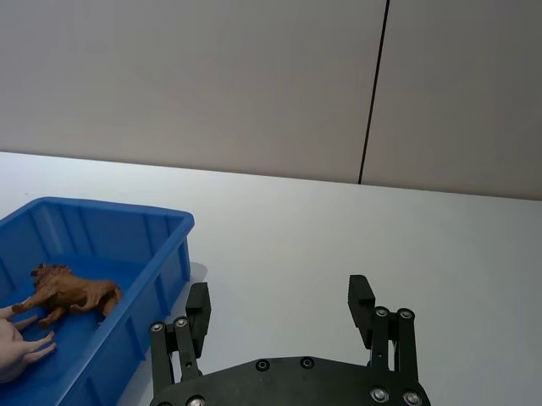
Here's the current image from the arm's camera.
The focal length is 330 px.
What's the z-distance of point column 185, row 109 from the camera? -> In this image, the depth of point column 185, row 109 is roughly 54.5 centimetres.
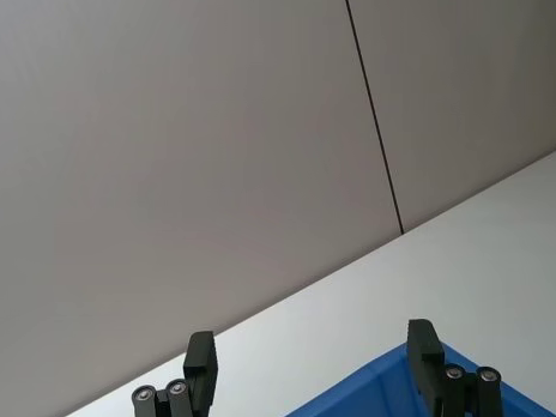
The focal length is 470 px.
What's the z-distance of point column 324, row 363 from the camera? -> In this image, the depth of point column 324, row 363 is roughly 46.2 centimetres.
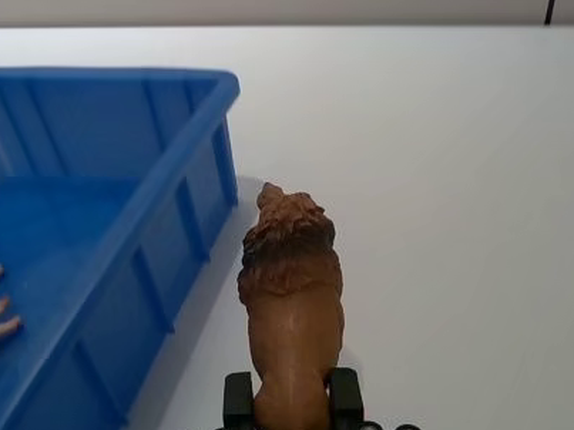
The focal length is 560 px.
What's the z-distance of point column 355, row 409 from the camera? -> In this image, the depth of point column 355, row 409 is roughly 15.0 centimetres.
